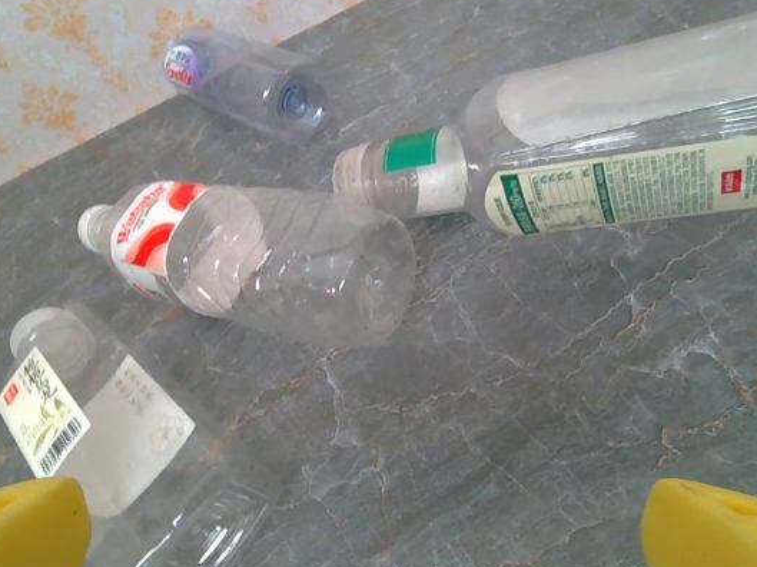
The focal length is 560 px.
[request] the blue-capped bottle @ (264, 85) how wide
I need it in centimeters.
[reply] 5.1 centimetres or so.
